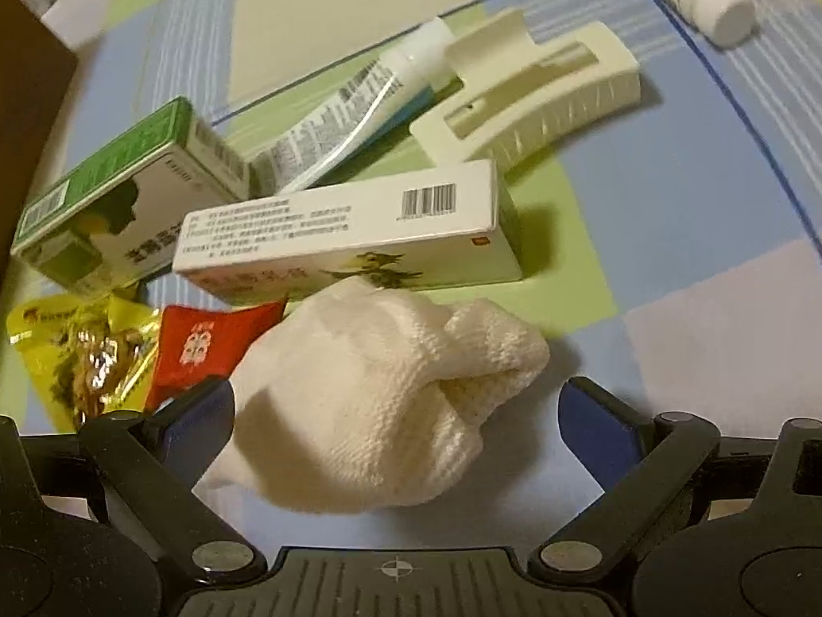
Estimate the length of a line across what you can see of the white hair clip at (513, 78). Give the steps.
True span ≈ 5.1 cm
Edge pixels: (484, 22), (548, 144)
Span in pixels = √((548 - 484)² + (144 - 22)²) = 138 px
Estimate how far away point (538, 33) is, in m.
0.247
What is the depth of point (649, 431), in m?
0.091
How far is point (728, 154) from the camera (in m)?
0.188
